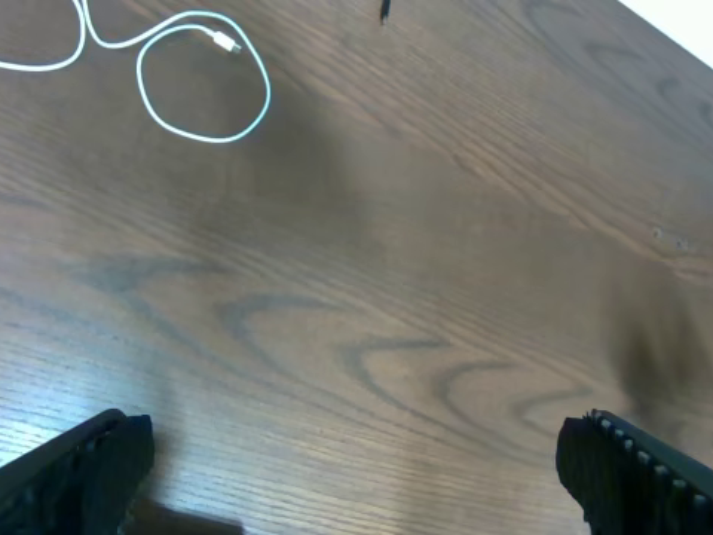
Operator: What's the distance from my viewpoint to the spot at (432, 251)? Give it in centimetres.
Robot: About 47.8 centimetres from the camera.
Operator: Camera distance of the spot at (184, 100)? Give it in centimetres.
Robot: I'd estimate 40.5 centimetres.
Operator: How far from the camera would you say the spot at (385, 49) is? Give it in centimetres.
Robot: Around 49.1 centimetres.
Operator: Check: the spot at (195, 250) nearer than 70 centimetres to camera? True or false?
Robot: True.
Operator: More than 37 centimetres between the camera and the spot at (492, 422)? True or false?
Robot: True.
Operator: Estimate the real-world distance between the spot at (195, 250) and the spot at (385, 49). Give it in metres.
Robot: Approximately 0.281 metres.
